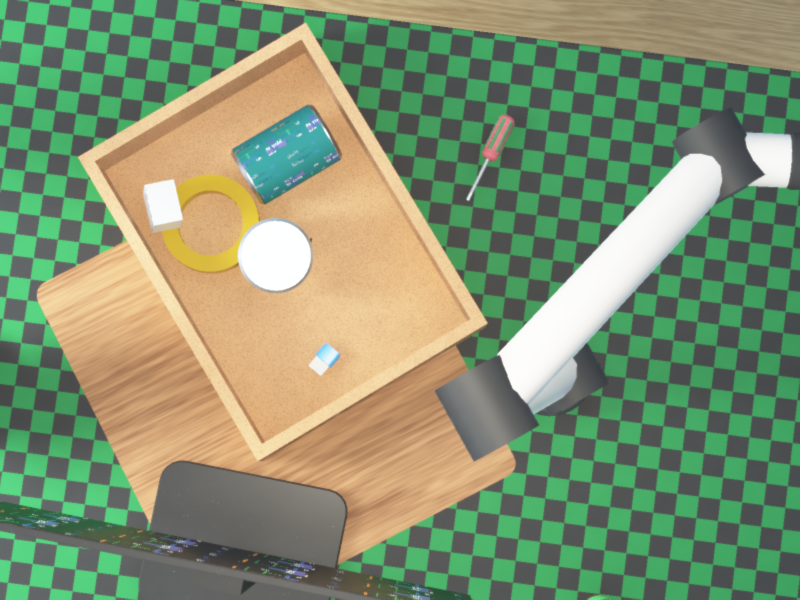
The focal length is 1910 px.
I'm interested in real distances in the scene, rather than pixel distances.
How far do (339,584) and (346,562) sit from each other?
353 mm

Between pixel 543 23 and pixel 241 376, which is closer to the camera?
pixel 241 376

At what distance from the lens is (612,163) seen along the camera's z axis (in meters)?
2.239

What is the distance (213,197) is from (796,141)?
2.227 feet

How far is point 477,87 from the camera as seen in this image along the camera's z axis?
2.248 meters

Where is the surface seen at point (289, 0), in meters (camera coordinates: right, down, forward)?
(-0.181, -0.490, 3.133)

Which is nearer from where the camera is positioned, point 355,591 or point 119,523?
point 355,591

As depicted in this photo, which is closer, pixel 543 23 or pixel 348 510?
pixel 348 510

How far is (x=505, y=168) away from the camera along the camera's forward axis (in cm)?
223.9

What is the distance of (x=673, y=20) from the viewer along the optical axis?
10.259 feet

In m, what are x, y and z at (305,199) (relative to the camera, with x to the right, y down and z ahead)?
(-0.110, -0.117, 2.234)

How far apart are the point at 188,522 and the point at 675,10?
137.2 cm

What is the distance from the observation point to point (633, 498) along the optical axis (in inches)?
86.85

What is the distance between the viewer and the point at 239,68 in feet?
7.134

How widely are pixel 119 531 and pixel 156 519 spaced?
0.696 ft

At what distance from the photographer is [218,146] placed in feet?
7.348

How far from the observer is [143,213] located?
2233 mm
